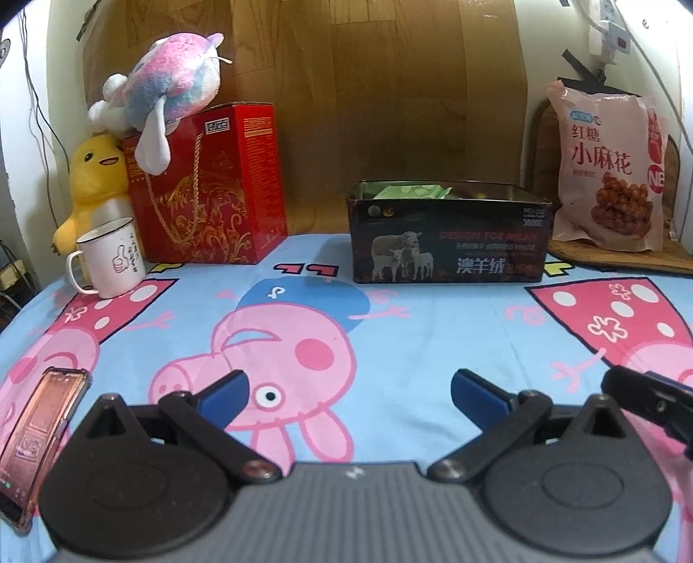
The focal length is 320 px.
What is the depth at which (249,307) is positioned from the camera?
0.292 metres

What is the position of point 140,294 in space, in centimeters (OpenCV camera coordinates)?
(-26.3, -0.4, 33.3)

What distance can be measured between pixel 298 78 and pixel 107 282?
1.220ft

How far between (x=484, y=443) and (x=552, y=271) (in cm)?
32.5

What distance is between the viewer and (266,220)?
394 mm

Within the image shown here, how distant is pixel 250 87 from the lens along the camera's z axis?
0.381 meters

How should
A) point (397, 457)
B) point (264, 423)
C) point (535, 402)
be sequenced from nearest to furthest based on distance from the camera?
point (535, 402) < point (397, 457) < point (264, 423)

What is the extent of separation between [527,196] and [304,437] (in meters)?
0.328

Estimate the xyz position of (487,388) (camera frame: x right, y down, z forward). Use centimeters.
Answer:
(4.8, 3.3, 10.6)

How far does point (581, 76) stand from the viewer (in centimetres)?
31.8

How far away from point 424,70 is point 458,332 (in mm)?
343

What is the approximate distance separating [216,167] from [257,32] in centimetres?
23.2

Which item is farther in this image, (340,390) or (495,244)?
(495,244)

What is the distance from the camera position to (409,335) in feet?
0.798

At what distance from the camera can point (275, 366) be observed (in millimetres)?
224

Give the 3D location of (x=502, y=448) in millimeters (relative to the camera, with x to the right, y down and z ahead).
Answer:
(35, 35, 64)

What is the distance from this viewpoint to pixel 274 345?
0.244 meters

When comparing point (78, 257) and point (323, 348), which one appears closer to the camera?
point (323, 348)

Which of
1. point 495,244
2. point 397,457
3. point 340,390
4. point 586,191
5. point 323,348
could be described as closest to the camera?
point 397,457

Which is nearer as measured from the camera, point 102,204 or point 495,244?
point 495,244

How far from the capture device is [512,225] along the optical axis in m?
0.273

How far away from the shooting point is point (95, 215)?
0.339 metres

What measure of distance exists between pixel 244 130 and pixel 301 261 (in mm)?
170
